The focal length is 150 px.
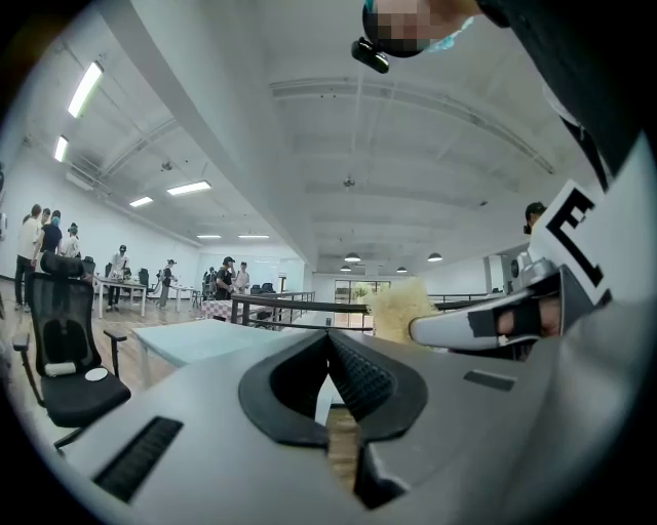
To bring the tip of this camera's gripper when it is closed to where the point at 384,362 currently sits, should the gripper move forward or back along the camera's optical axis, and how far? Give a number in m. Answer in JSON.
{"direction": "back", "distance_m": 0.050}

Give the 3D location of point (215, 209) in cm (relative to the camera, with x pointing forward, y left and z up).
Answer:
(410.0, 352.4, 151.6)

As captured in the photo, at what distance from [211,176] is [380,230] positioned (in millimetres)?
5214

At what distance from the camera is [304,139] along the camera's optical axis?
2300 millimetres

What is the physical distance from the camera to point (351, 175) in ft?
7.699

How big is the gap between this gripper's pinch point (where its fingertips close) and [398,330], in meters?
0.062

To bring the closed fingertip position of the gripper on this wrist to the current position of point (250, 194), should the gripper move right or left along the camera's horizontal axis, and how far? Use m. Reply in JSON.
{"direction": "left", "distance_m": 0.888}

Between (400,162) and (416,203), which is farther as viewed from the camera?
(416,203)

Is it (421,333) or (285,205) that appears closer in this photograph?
(421,333)

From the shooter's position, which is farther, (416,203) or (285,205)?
(416,203)

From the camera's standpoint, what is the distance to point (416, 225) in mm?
4648

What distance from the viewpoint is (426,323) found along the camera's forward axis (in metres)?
0.105

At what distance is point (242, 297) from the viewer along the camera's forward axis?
145.2cm

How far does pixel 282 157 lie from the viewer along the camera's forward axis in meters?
2.124

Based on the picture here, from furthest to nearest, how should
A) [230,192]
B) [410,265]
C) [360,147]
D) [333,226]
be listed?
1. [410,265]
2. [333,226]
3. [230,192]
4. [360,147]

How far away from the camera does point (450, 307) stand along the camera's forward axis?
4.409 feet

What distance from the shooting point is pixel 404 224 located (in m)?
4.682

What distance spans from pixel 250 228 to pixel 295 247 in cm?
268.8

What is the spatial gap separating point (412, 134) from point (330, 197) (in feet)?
7.696

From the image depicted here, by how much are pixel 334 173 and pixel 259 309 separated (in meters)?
3.019

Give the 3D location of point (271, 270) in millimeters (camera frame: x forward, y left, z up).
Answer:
(5457, 2043, -462)

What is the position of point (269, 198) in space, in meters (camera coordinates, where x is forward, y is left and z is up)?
(1.956, 0.787, 0.814)

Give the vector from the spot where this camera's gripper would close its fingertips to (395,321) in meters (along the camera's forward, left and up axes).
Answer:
(0.019, -0.055, -0.006)

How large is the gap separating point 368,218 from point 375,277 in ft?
9.065

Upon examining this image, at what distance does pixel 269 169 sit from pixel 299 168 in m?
1.330

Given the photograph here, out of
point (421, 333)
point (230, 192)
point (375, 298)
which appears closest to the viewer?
point (421, 333)

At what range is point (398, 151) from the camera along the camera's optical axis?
2.328 metres
